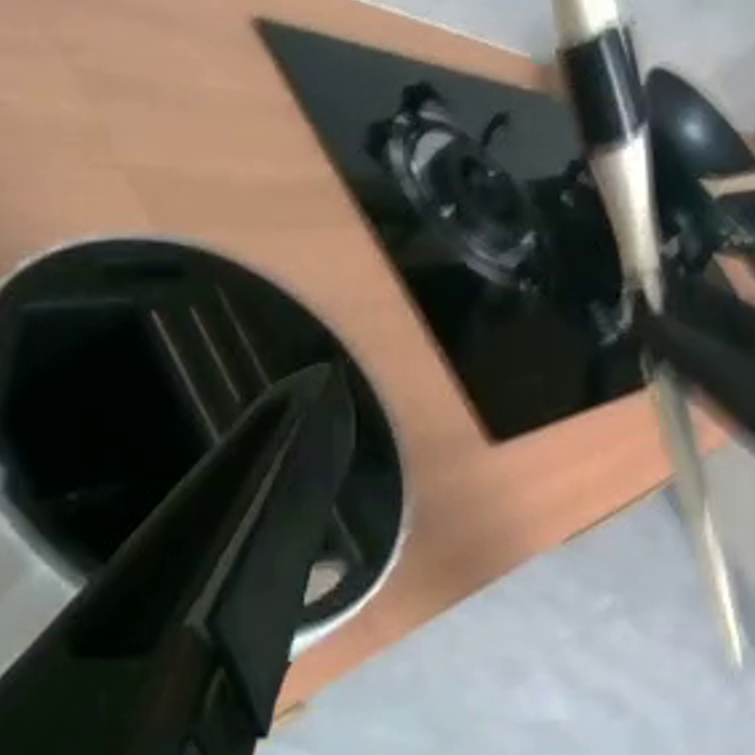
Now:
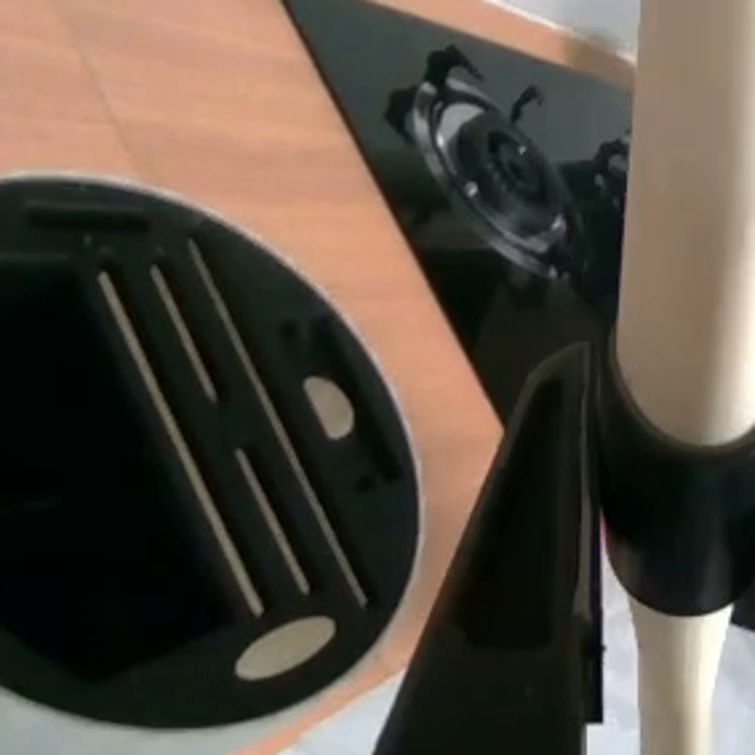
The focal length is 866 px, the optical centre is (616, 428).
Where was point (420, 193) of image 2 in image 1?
[399, 216]
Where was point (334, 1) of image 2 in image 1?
[314, 43]
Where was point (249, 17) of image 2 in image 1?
[236, 61]
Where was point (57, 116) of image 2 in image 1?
[75, 164]
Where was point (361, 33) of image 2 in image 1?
[340, 71]
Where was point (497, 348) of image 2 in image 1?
[474, 356]
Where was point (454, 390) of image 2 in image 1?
[436, 396]
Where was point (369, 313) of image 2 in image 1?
[356, 329]
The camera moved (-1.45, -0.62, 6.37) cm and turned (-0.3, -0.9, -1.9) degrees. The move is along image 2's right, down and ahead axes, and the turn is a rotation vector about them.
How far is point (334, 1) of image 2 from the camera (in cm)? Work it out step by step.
In image 1: (314, 43)
Lens distortion: small
With the camera's turn undone = (314, 43) rotated by (0.3, 0.9, 1.9) degrees = (341, 30)
Parallax in y = 30 - 1 = 29 px
Pixels from centre = 30 - 428 = -398 px
Depth = (focal length × move down - pixels from centre × move ahead) / parallax = (866 × (-0.62) - (-398) × 6.37) / 29 = (-536.92 - (-2535.26)) / 29 = 1998.34 / 29 = 68.9 cm
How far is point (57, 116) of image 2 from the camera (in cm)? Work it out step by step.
In image 1: (75, 164)
Lens distortion: too large to triangulate
Depth by eye ≈ 44.8 cm
